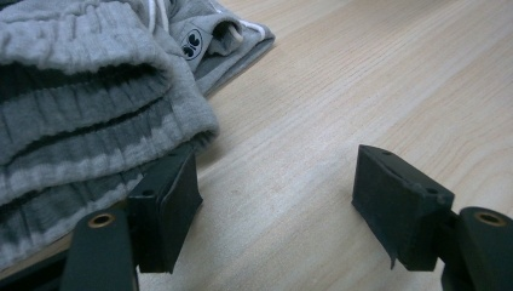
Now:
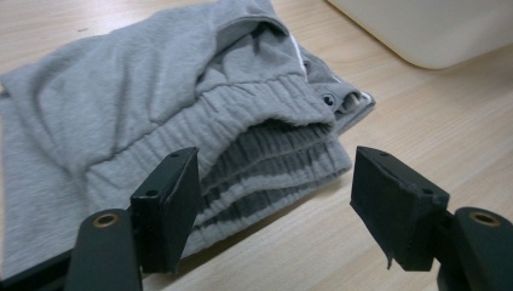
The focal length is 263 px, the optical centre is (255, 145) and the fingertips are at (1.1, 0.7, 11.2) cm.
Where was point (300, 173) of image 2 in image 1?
[133, 150]
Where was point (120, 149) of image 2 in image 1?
out of view
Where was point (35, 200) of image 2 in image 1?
out of view
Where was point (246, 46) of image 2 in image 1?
out of view
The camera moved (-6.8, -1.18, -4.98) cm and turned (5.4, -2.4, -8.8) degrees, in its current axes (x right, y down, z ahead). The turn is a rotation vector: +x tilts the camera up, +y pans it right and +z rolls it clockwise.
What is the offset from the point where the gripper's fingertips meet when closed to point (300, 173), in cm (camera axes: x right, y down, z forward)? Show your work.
Same point in image 1: (133, 150)
Lens distortion: small
Without the rotation = (133, 150) rotated by (-5.4, 2.4, 8.8) degrees = (145, 157)
Disparity in x = 145 - 300 = -155 px
Pixels from centre = 145 - 255 = -110 px
Depth = (focal length · move right - pixels from centre · move ahead) / disparity = (263 · (-6.8) - (-110) · (-4.98)) / (-155) = (-1788.4 - 547.8) / (-155) = -2336.2 / (-155) = 15.1 cm
Right of the camera = (x - centre x) · depth / focal length = (300 - 255) · 15.1 / 263 = 2.6 cm
Down from the camera = (y - centre y) · depth / focal length = (173 - 145) · 15.1 / 263 = 1.6 cm
Offset = (right, down, depth) - fingertips = (2.6, 1.6, 15.1) - (1.1, 0.7, 11.2) = (1.5, 0.9, 3.9) cm
Between the fingers? no
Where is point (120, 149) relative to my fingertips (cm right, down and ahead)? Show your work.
Same point in image 1: out of view, so can't triangulate
Estimated depth ≈ 12.7 cm
Right of the camera = (x - centre x) · depth / focal length = (120 - 255) · 12.7 / 263 = -6.5 cm
Down from the camera = (y - centre y) · depth / focal length = (149 - 145) · 12.7 / 263 = 0.2 cm
Offset = (right, down, depth) - fingertips = (-6.5, 0.2, 12.7) - (1.1, 0.7, 11.2) = (-7.6, -0.5, 1.5) cm
Between the fingers? no
